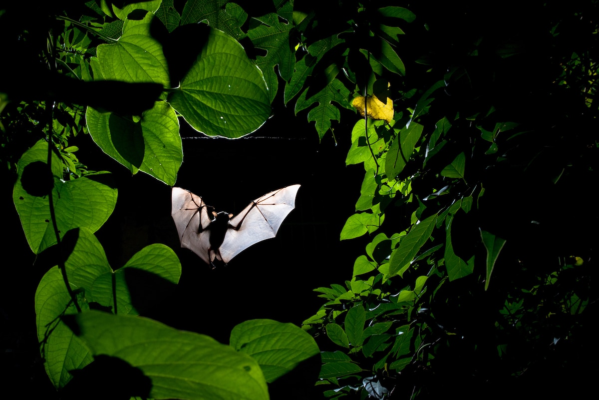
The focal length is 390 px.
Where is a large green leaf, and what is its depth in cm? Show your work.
Position in the image: (62, 304)
Endpoints: (52, 382), (83, 228)
Size in the image = sqrt((83 - 52)**2 + (382 - 228)**2) = 157 px
Actual size ~ 20.7 cm
Distance = focal length * actual size / size in the image = 390 * 20.7 / 157 = 51.4 cm
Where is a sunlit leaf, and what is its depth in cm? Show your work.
Position in the image: (66, 201)
Endpoints: (15, 203), (116, 199)
Size in the image = sqrt((116 - 15)**2 + (203 - 199)**2) = 101 px
Actual size ~ 15.9 cm
Distance = focal length * actual size / size in the image = 390 * 15.9 / 101 = 61.4 cm
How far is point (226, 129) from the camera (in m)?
0.556
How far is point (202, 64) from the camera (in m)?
0.550
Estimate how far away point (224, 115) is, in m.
0.562
